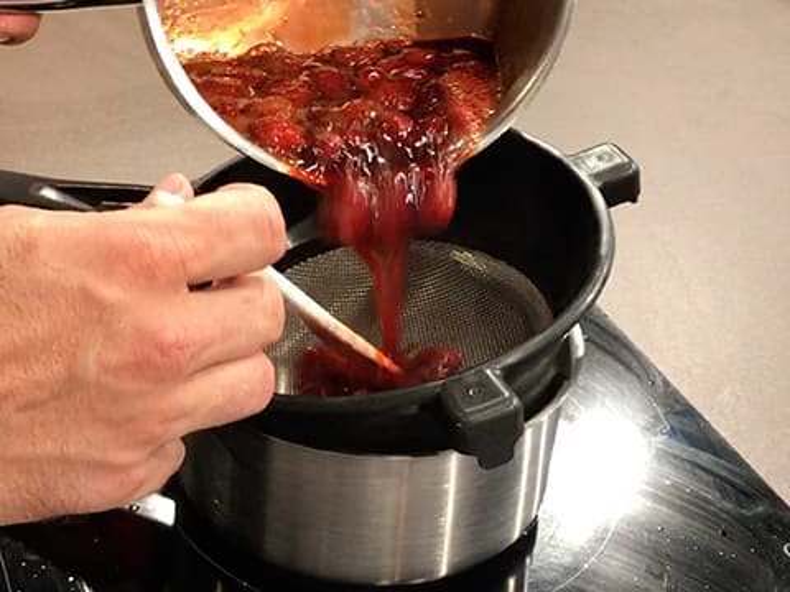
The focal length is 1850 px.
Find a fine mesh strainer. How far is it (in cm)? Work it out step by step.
Location: (428, 311)
Opposite edges: (287, 318), (543, 301)
Apparent size = √((543 − 287)² + (318 − 301)²) = 257 px
True size ≈ 12.0 cm
Depth = focal length × true size ÷ apparent size = 1850 × 12.0 ÷ 257 = 86.4 cm
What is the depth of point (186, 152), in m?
1.13
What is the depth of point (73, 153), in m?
1.12
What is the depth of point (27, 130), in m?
1.14
